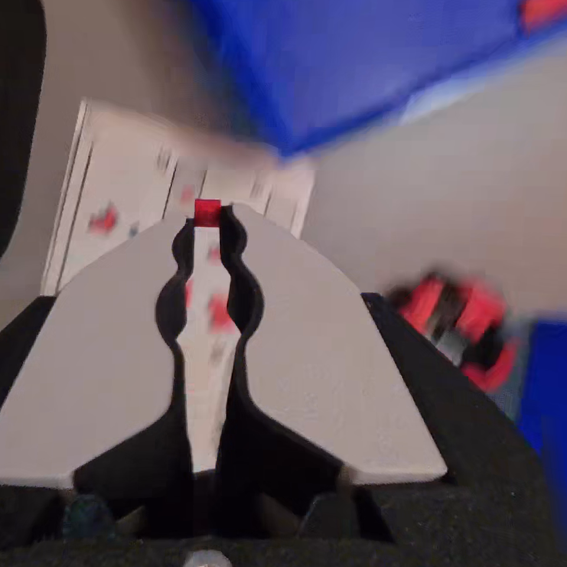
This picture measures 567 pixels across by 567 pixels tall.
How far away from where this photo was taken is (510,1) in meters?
0.29

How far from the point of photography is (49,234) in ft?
0.77

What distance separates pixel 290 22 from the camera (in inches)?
10.06

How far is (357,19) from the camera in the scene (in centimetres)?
26.5

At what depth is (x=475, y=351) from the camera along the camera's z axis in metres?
0.28

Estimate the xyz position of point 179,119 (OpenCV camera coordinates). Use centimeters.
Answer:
(-5.8, -9.0, 24.9)

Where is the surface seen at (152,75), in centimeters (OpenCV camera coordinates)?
(-7.2, -11.3, 24.3)

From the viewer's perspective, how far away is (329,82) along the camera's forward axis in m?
0.26

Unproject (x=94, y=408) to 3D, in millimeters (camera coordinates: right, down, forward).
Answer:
(-29, 19, 70)

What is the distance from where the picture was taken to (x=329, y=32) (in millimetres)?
261

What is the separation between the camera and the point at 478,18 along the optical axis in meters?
0.28

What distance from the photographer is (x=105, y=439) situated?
0.218 ft
